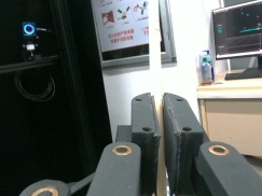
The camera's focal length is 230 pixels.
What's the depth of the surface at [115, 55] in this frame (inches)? ~65.7 in
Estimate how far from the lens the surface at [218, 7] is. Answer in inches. ~69.2 in
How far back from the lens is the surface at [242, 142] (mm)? ~1337 mm
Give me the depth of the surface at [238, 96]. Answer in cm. ~126.5 cm
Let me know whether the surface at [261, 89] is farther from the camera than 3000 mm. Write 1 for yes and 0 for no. 0
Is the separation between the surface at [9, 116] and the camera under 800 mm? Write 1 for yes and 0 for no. 0
